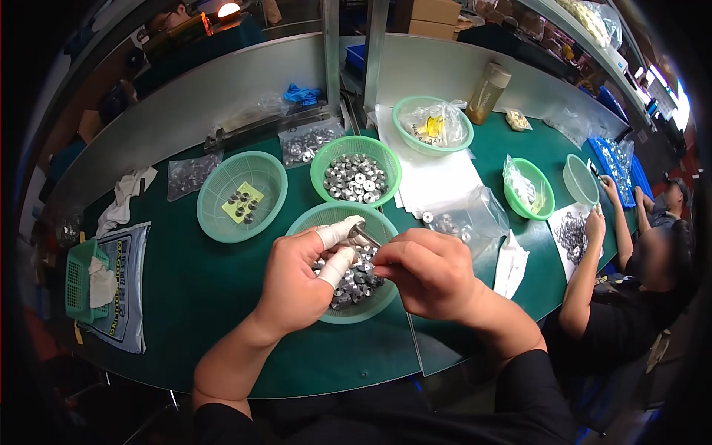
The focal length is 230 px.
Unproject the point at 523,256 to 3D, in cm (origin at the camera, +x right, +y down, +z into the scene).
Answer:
(35.3, 6.6, 40.5)

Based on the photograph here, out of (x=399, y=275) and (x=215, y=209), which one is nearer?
(x=399, y=275)

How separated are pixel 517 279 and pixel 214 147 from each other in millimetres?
750

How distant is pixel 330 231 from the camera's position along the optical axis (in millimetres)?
213

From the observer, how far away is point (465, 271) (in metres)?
0.18

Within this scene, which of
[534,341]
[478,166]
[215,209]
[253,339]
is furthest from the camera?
[478,166]

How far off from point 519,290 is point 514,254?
3.17 inches

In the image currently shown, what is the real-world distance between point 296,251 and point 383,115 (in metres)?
0.45

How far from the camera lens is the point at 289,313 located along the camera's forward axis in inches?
7.37

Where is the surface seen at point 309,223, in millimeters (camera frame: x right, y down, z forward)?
(-87, -4, 368)

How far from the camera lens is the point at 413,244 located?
0.19 m

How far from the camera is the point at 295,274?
0.19 metres

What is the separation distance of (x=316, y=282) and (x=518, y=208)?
1.503 ft

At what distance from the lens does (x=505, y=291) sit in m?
0.39

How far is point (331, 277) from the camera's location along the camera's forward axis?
21.1cm

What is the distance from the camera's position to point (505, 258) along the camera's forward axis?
1.314 feet

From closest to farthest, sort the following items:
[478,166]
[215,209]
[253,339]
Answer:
[253,339] → [215,209] → [478,166]

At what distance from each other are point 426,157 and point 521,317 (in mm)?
383

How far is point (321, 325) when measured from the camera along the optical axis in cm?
34.4

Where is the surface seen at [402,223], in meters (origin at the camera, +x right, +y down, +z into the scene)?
(0.075, -0.004, 0.423)

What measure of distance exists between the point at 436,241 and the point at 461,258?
27mm

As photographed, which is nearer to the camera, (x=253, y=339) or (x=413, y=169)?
(x=253, y=339)
